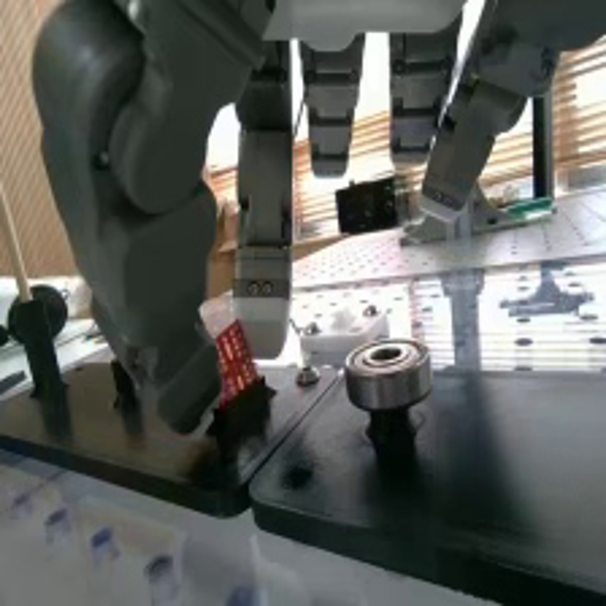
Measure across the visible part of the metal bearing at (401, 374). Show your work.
Actual size ≈ 2.2 cm
Edges: (347, 374), (431, 374)
Apparent size = 431 − 347 = 84 px
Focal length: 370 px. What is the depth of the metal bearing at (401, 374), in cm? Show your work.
Depth = focal length × actual size ÷ apparent size = 370 × 2.2 ÷ 84 = 9.7 cm
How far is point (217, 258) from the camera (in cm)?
333.5
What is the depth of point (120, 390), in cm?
17.1
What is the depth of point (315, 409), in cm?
12.7
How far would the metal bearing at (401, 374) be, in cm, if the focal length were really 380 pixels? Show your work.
Depth = focal length × actual size ÷ apparent size = 380 × 2.2 ÷ 84 = 10.0 cm
